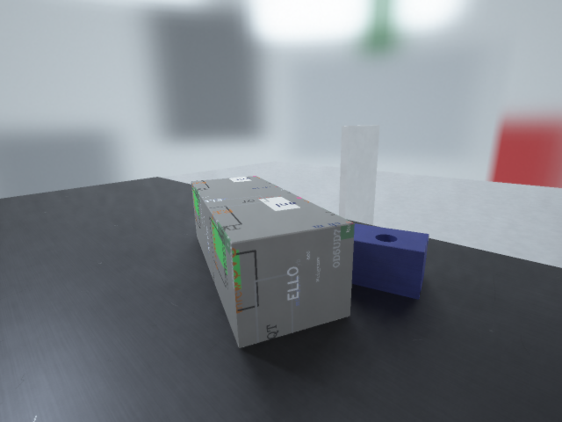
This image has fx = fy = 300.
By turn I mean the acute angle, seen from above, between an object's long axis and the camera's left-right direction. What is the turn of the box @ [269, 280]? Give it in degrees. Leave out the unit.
68

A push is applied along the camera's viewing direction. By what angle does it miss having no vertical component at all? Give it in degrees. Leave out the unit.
16

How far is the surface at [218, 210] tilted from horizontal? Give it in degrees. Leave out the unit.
0

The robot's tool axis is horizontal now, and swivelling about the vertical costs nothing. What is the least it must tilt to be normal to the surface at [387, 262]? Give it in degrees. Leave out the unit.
0

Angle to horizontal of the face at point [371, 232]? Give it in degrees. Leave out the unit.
1

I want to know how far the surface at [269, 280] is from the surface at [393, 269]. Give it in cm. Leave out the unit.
12

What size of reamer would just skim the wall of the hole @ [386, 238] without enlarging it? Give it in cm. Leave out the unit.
2

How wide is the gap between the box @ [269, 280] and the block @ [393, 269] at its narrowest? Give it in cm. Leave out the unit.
2

